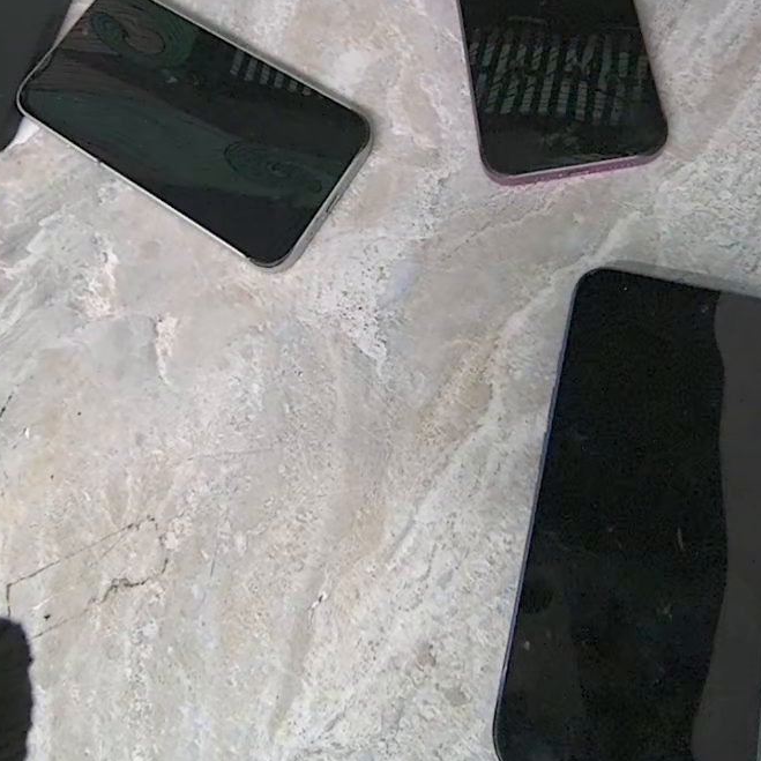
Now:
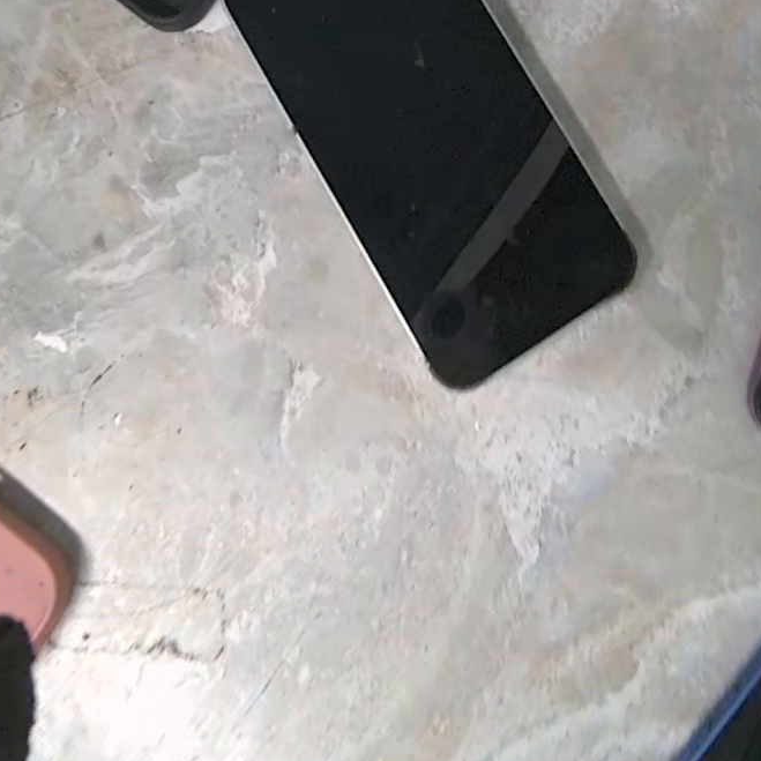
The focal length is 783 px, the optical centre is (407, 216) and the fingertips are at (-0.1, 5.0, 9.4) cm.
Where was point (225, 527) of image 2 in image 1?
[139, 464]
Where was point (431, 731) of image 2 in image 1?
[357, 526]
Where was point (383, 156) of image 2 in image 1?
[171, 144]
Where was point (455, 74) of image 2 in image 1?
[201, 74]
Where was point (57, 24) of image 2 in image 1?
out of view
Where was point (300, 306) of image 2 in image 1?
[146, 279]
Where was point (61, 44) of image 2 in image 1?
out of view
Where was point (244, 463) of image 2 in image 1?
[138, 410]
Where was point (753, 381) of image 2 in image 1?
[483, 159]
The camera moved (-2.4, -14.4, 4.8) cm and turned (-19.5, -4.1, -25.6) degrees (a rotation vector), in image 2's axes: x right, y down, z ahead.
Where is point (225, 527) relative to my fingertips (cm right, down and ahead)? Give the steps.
Same point in image 1: (139, 464)
Lens distortion: small
Without the rotation = (139, 464) rotated by (19.5, 4.1, 25.6) degrees = (185, 75)
Parallax in y = 75 − 527 = -452 px
Pixels from centre = 75 − 216 = -141 px
Depth = (focal length × move down − pixels from centre × move ahead) ÷ parallax = (783 × (-14.4) − (-141) × 4.8) ÷ (-452) = (-11275.2 − (-676.8)) ÷ (-452) = -10598.4 ÷ (-452) = 23.4 cm
Right of the camera ≈ -5.5 cm
Down from the camera ≈ 8.7 cm
From the fingertips = (right, down, depth) − fingertips = (-5.5, 8.7, 23.4) − (-0.1, 5.0, 9.4) = (-5.4, 3.7, 14.0) cm
Between the fingers? no
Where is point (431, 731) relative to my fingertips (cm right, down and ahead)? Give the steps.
Same point in image 1: (357, 526)
Lens distortion: small
Without the rotation = (357, 526) rotated by (19.5, 4.1, 25.6) degrees = (350, 216)
Parallax in y = 216 − 731 = -515 px
Pixels from centre = 216 − 216 = 0 px
Depth = (focal length × move down − pixels from centre × move ahead) ÷ parallax = (783 × (-14.4) − 0 × 4.8) ÷ (-515) = (-11275.2 − 0) ÷ (-515) = -11275.2 ÷ (-515) = 21.9 cm
Right of the camera ≈ 0.6 cm
Down from the camera ≈ 13.5 cm
From the fingertips = (right, down, depth) − fingertips = (0.6, 13.5, 21.9) − (-0.1, 5.0, 9.4) = (0.7, 8.5, 12.5) cm
Between the fingers? no
